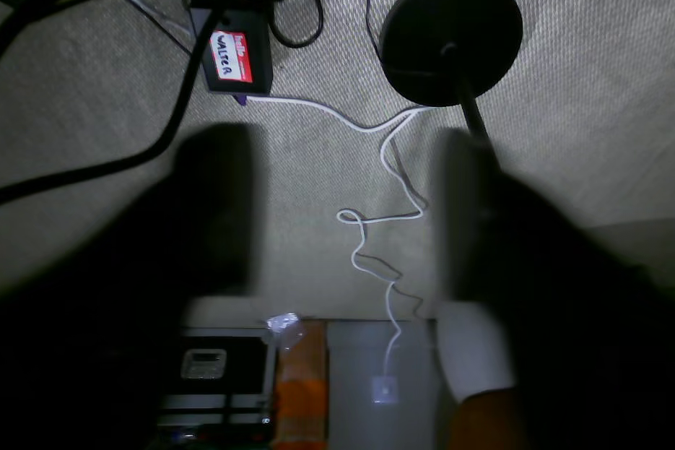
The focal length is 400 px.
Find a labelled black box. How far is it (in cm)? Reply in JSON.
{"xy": [234, 55], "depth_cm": 58.1}
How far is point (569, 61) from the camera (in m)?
0.692
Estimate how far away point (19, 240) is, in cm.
109.7
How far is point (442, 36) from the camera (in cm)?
63.5
